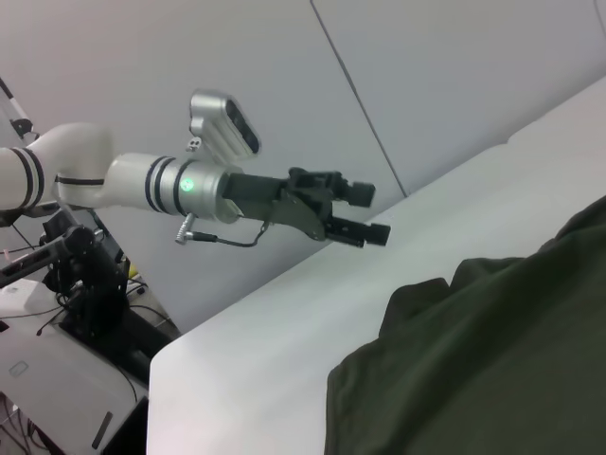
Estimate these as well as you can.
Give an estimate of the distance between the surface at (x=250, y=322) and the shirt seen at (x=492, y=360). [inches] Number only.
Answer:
14.3
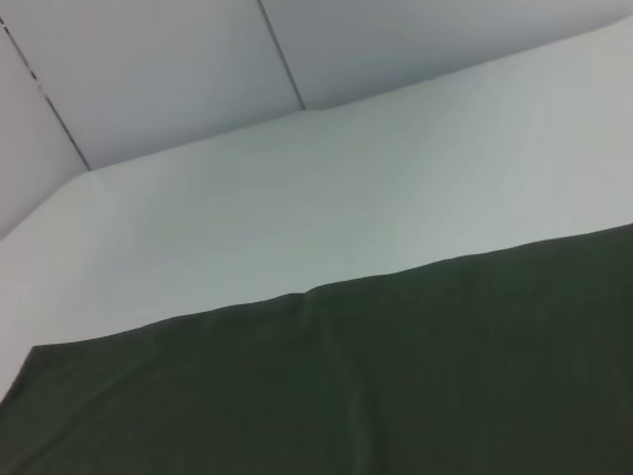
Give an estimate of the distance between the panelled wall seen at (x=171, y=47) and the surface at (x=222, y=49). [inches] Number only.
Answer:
2.8
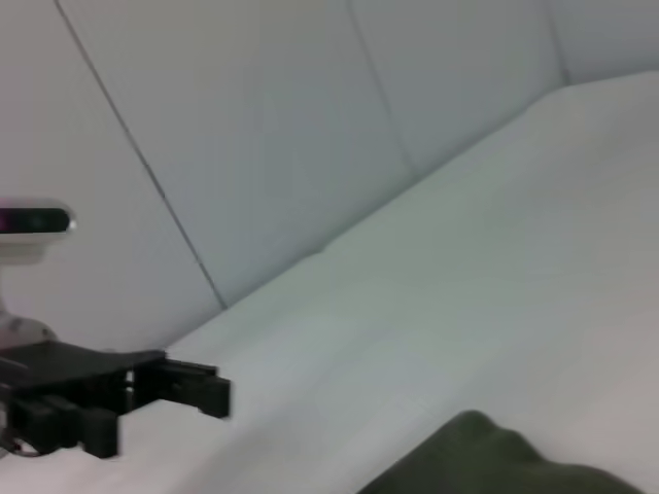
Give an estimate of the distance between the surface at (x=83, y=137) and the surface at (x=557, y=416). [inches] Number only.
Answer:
24.9
